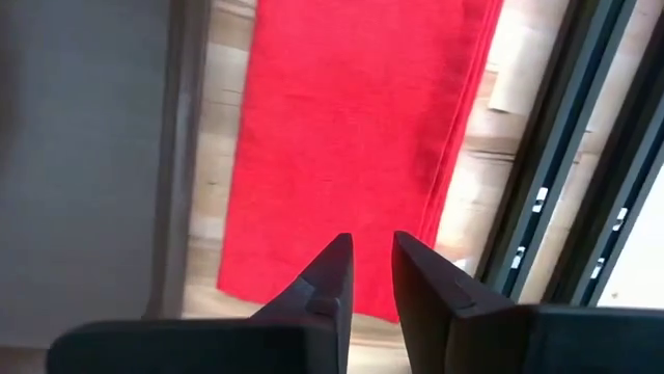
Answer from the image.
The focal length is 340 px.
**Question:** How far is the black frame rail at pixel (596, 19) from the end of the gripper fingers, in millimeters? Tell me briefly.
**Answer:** Roughly 167 mm.

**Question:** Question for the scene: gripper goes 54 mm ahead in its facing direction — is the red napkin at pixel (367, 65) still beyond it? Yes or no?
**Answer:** yes

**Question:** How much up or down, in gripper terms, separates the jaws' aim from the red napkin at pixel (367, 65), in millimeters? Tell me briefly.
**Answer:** A correction of 54 mm up.

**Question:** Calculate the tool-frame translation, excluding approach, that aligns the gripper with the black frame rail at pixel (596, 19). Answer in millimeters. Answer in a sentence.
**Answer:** Go 118 mm right and 76 mm up.

